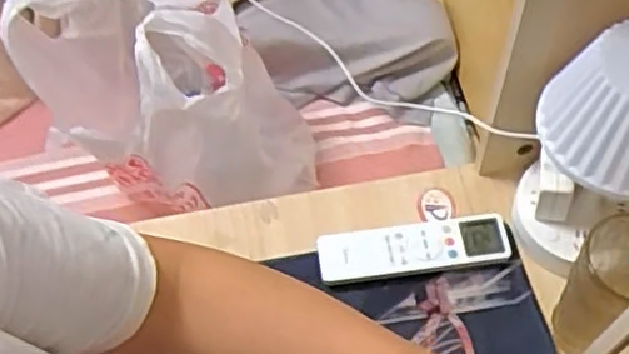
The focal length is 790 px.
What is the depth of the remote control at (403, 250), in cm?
73.3
